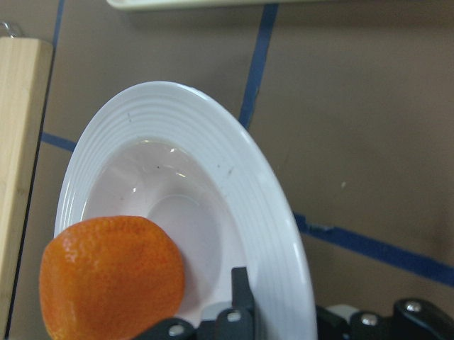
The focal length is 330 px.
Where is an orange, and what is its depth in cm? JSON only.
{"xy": [112, 270], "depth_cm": 17.2}
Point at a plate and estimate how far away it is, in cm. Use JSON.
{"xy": [163, 155], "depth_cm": 18.1}
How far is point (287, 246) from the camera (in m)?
0.117
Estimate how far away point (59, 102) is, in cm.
36.4
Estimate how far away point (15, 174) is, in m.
0.377
